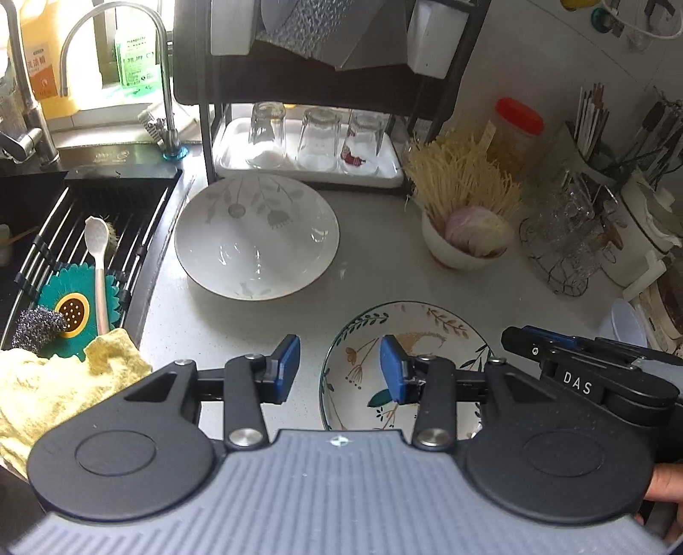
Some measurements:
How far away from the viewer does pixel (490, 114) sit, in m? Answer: The depth is 0.492 metres.
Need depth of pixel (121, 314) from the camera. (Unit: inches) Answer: Close to 14.3 inches.
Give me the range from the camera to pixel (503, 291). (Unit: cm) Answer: 40.3 centimetres.
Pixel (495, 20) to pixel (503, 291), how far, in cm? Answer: Roughly 42.7 centimetres in a straight line.
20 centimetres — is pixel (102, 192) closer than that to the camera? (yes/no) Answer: No.
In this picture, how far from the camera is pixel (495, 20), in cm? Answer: Roughly 34.6 centimetres from the viewpoint.
